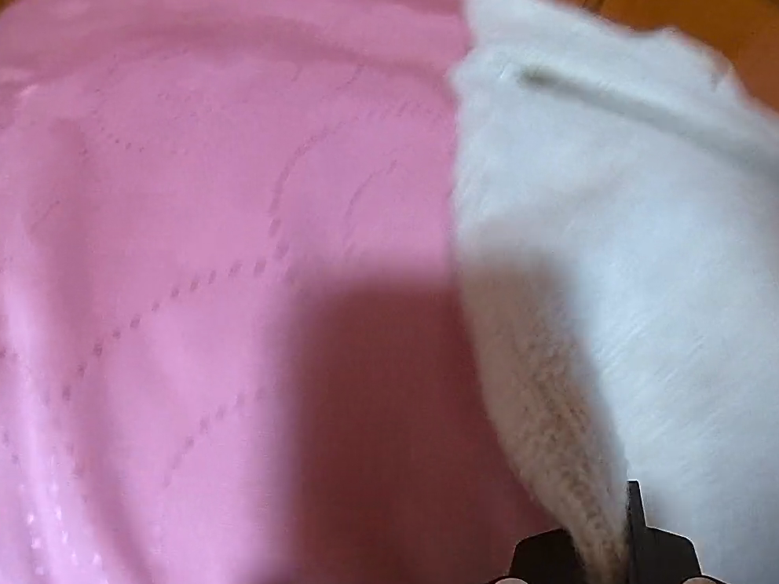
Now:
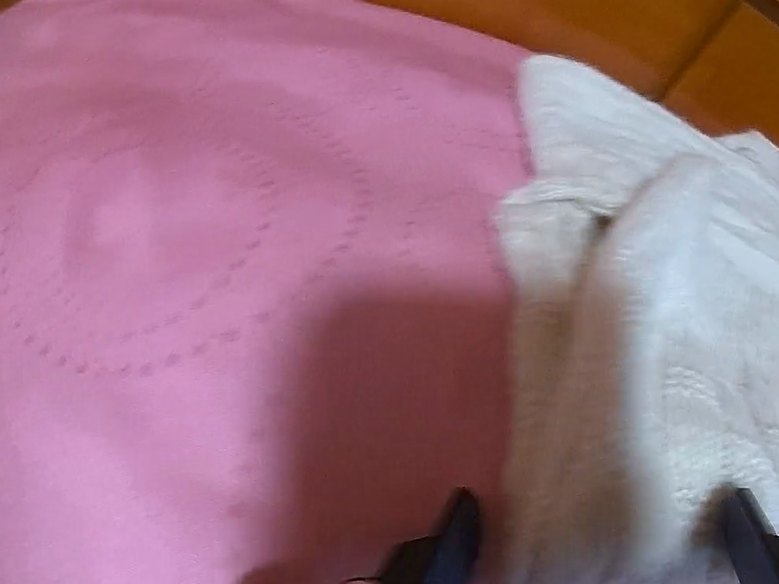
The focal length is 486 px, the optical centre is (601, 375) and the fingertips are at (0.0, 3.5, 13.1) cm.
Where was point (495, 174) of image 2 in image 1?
[450, 57]
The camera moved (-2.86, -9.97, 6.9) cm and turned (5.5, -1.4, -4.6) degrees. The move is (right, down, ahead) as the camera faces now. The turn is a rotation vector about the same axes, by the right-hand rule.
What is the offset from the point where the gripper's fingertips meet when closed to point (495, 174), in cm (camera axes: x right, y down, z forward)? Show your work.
Match in image 1: (450, 57)
Lens distortion: too large to triangulate
Depth by eye ≈ 22.6 cm
Right of the camera ≈ -5.4 cm
Down from the camera ≈ -10.2 cm
Offset = (right, down, depth) - fingertips = (-5.4, -10.2, 22.6) - (0.0, 3.5, 13.1) = (-5.4, -13.7, 9.5) cm
Is that point where the fingertips would close? no
